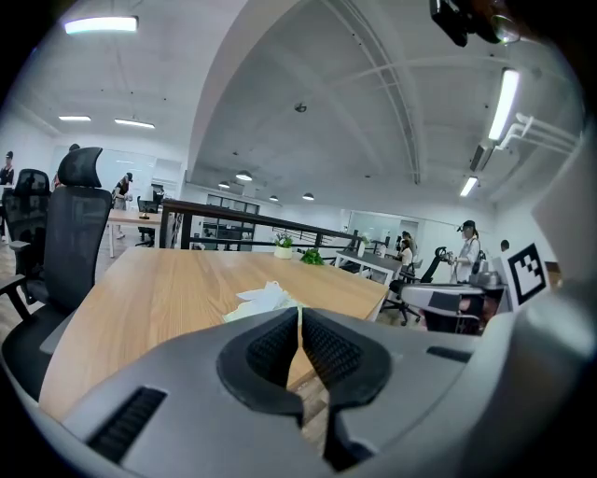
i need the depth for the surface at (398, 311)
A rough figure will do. About 192 cm
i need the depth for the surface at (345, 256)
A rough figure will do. About 182 cm
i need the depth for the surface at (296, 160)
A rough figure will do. About 470 cm
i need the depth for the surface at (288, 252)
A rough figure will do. About 98 cm
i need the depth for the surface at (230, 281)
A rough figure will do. About 48 cm
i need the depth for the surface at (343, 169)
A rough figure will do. About 482 cm
